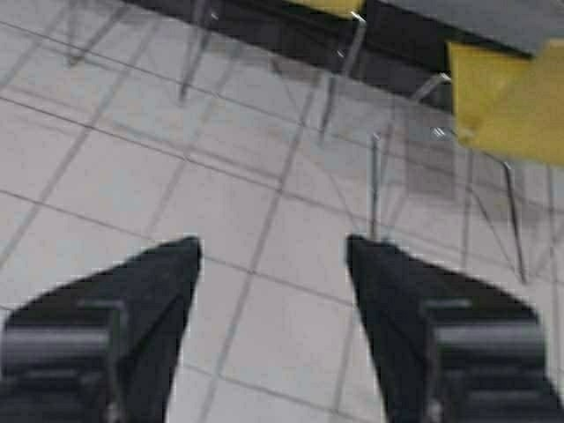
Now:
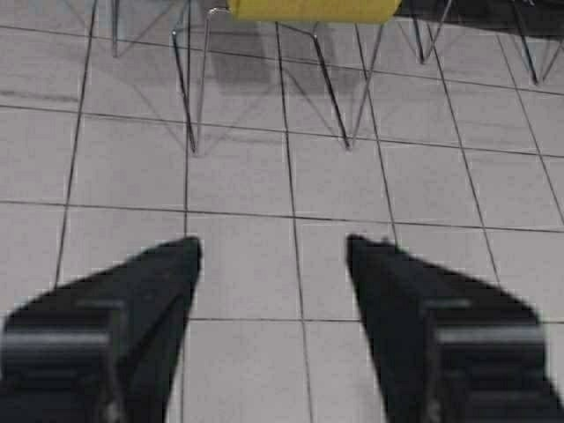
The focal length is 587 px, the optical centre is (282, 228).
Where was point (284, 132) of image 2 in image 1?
[461, 252]
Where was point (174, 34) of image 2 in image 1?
[375, 138]
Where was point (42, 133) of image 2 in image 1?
[243, 202]
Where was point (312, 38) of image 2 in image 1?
[504, 167]
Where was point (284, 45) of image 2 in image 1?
[475, 168]
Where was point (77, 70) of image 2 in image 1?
[285, 152]
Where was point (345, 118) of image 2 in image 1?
[525, 252]
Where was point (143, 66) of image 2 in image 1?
[342, 160]
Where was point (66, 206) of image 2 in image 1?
[249, 275]
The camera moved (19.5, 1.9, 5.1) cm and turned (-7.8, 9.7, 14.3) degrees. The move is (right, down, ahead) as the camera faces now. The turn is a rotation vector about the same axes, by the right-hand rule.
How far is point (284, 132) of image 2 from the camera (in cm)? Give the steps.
Same point in image 1: (461, 252)
Lens distortion: small
With the camera's turn undone = (461, 252) rotated by (7.8, -9.7, -14.3) degrees = (349, 141)
Disparity in x = 349 − 284 = 65 px
Pixels from centre = 349 − 282 = 67 px
Depth = (focal length × move right − pixels from centre × move ahead) ÷ disparity = (587 × 19.5 − 67 × 5.1) ÷ 65 = (11446.5 − 341.7) ÷ 65 = 11104.8 ÷ 65 = 170.8 cm
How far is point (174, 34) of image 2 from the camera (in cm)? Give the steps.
Same point in image 1: (375, 138)
Lens distortion: small
With the camera's turn undone = (375, 138) rotated by (7.8, -9.7, -14.3) degrees = (241, 47)
Disparity in x = 241 − 174 = 67 px
Pixels from centre = 241 − 282 = -41 px
Depth = (focal length × move right − pixels from centre × move ahead) ÷ disparity = (587 × 19.5 − (-41) × 5.1) ÷ 67 = (11446.5 − (-209.1)) ÷ 67 = 11655.6 ÷ 67 = 174.0 cm
